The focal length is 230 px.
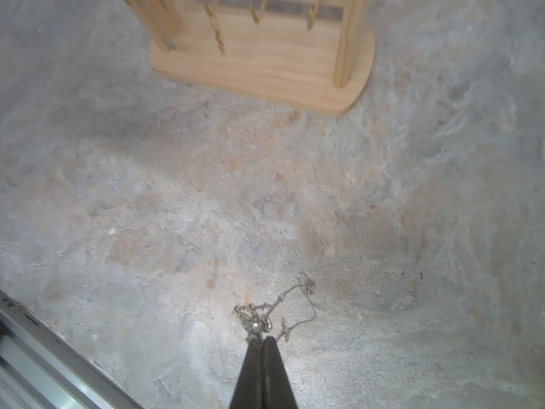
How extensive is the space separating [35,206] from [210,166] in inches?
10.00

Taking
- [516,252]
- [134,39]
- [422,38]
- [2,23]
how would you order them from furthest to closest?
[2,23]
[134,39]
[422,38]
[516,252]

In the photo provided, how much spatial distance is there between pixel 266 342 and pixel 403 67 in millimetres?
268

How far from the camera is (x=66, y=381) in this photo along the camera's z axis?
0.772 ft

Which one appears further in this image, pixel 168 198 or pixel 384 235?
pixel 168 198

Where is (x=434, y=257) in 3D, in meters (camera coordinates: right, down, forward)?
(0.139, 0.043, 0.203)

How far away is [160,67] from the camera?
28.3 centimetres

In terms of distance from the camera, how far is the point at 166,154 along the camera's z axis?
0.888 feet

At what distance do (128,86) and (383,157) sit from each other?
322mm

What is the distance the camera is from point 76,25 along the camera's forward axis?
339 mm

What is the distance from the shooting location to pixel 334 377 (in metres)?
0.20

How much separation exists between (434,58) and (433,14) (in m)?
0.04

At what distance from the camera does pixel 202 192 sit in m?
0.25

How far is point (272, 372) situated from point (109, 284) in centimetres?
26.4

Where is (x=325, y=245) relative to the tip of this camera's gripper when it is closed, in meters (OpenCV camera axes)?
(0.054, -0.018, 0.128)

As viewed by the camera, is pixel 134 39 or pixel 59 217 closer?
pixel 59 217

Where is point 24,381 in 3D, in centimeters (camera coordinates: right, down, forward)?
(-29.3, 19.4, 24.4)

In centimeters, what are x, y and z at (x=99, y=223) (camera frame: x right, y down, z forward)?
(-21.3, 2.1, 26.9)

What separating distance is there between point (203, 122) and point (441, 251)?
0.881ft

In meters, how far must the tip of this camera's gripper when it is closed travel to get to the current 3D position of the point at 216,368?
0.16

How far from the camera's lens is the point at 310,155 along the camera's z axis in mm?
240

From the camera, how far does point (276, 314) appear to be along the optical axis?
214 mm

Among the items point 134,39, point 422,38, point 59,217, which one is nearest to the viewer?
point 422,38

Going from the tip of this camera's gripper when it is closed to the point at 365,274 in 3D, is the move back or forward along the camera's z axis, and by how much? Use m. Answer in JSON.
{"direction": "forward", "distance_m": 0.117}

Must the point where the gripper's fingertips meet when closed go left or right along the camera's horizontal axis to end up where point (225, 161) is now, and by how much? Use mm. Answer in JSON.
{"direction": "left", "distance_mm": 49}

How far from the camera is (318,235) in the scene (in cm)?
22.3

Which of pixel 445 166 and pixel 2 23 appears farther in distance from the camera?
pixel 2 23
